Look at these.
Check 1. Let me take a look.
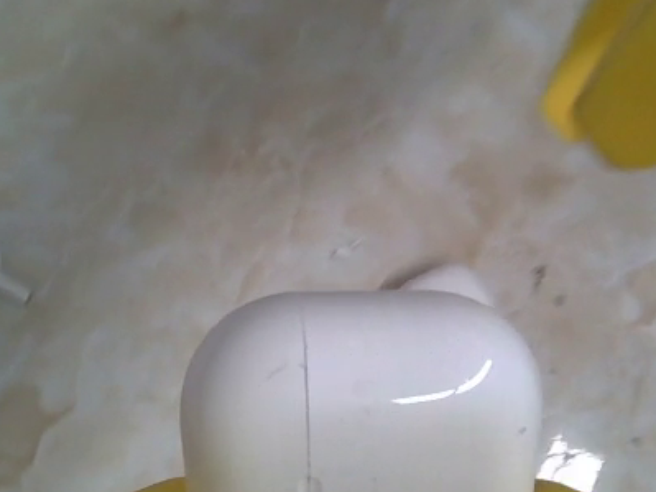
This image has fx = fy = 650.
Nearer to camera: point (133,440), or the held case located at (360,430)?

the held case located at (360,430)

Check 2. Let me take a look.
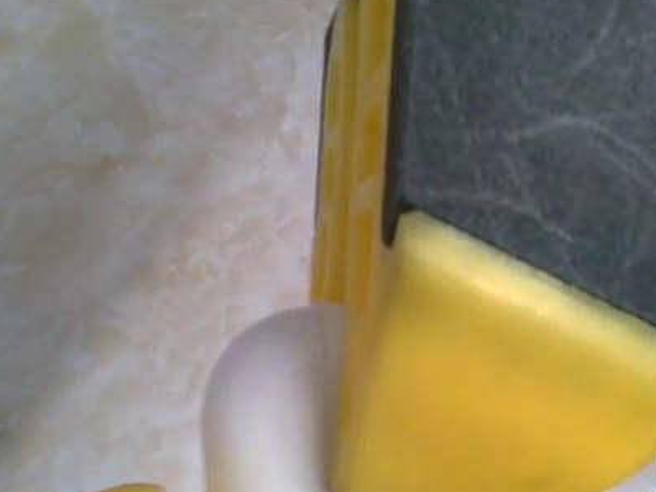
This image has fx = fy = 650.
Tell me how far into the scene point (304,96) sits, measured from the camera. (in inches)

~17.5 inches

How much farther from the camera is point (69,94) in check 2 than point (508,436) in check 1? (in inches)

13.9 inches

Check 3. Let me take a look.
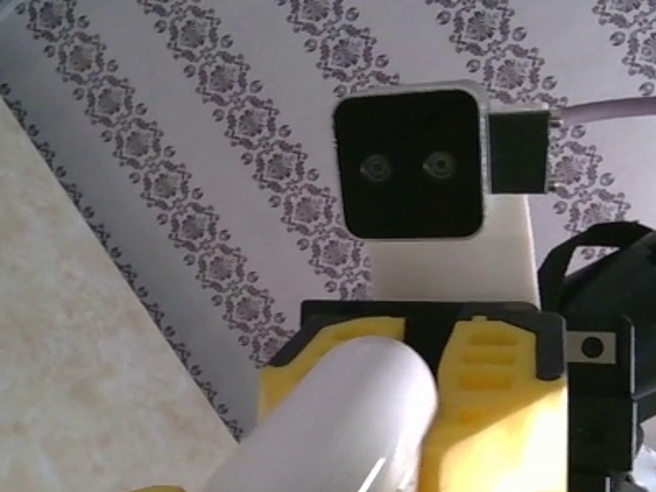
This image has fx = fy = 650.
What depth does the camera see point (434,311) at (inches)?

~7.2 inches

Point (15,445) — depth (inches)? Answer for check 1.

~10.1 inches

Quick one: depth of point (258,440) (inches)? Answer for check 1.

~2.6 inches

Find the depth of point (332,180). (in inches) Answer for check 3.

~29.4 inches

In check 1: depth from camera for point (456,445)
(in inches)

~2.7 inches

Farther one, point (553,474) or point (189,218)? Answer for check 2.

point (189,218)

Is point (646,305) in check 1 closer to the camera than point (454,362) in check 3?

no

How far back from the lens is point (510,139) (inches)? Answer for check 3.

~7.0 inches

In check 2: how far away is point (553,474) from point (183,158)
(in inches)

~14.5 inches

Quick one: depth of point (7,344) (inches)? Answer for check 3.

~21.3 inches

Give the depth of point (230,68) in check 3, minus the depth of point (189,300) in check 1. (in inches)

18.2 inches

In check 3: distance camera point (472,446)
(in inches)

~4.2 inches

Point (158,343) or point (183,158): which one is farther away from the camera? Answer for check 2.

point (183,158)

